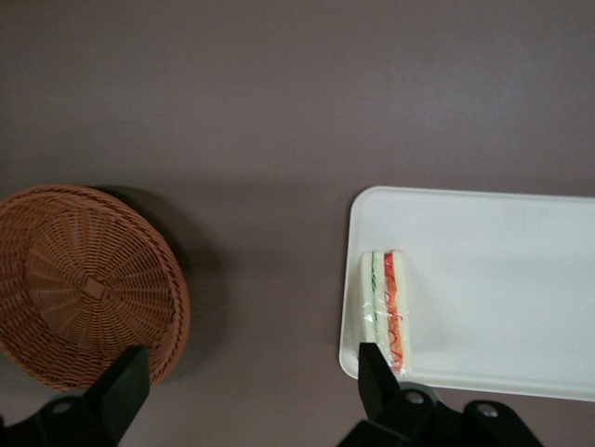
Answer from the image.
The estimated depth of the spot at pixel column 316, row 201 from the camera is 447 millimetres.
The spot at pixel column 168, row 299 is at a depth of 481 millimetres.
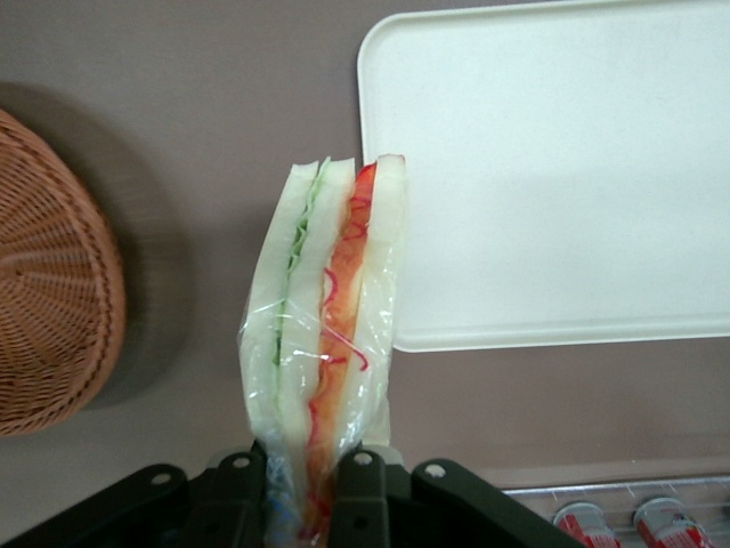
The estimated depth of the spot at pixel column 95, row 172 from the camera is 362 millimetres.
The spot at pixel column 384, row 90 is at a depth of 335 millimetres.
